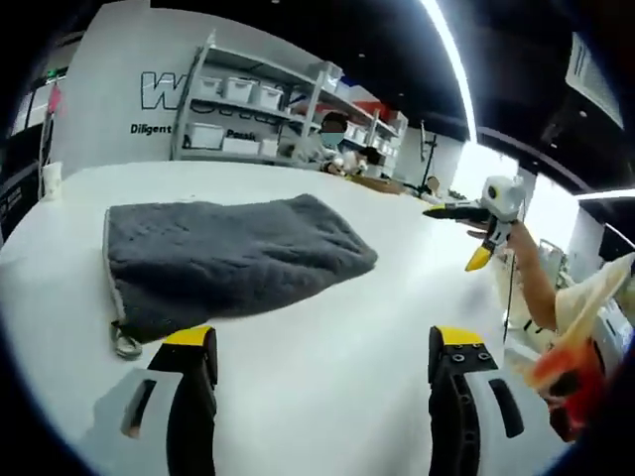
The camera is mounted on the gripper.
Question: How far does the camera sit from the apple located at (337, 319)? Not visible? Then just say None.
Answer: None

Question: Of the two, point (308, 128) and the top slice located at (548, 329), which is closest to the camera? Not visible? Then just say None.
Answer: None

